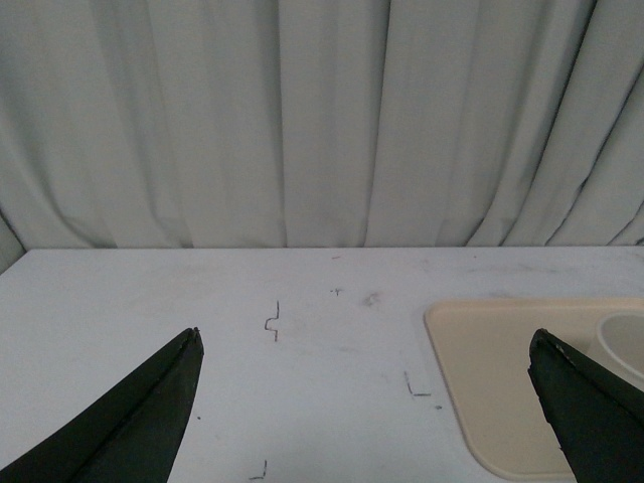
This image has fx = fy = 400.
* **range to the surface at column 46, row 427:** 360 millimetres
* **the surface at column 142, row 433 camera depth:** 74 millimetres
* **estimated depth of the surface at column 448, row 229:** 604 millimetres
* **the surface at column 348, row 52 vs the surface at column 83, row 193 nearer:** The surface at column 348, row 52
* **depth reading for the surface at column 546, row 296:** 525 millimetres
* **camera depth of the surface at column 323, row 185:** 534 millimetres
